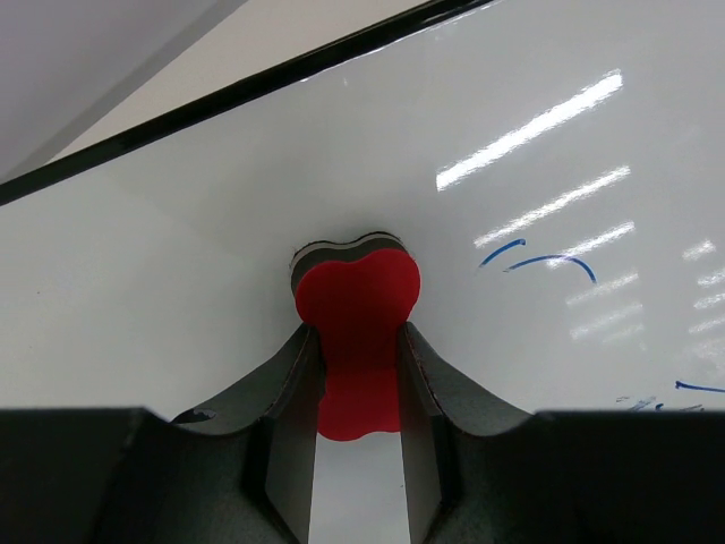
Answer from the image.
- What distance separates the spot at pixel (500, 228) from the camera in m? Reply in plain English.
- 0.141 m.
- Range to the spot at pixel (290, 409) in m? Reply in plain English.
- Around 0.085 m.
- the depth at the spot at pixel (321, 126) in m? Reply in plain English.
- 0.132 m.
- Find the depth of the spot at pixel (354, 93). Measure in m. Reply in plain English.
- It's 0.128 m away.
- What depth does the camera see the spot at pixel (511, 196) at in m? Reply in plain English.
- Approximately 0.138 m.
